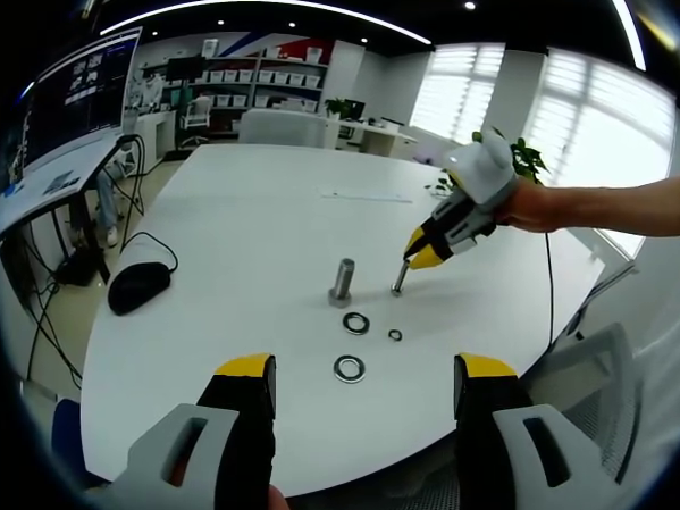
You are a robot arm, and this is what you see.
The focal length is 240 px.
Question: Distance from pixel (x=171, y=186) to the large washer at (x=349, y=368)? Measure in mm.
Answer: Looks like 643 millimeters.

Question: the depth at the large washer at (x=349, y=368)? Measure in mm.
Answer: Roughly 252 millimeters.

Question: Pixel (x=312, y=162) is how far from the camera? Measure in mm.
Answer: 884 millimeters from the camera.

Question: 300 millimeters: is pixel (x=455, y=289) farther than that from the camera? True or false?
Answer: True.

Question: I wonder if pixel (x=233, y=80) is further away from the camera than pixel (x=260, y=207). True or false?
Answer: True.

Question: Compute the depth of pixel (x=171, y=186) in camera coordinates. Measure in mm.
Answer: It's 534 millimeters away.

